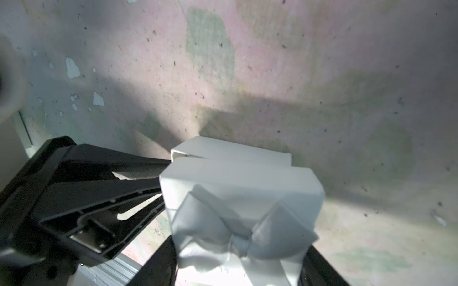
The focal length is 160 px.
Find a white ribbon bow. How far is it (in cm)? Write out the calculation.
Position in the image: (271, 239)
Opposite edges: (172, 219), (305, 252)
Size in the image = √((305 − 172)² + (252 − 219)²) = 137 px
True size ≈ 5.9 cm
Distance = focal length × true size ÷ size in the image = 160 × 5.9 ÷ 137 = 6.9 cm
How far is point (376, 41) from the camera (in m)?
0.08
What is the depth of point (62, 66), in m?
0.16
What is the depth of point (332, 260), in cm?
12.4
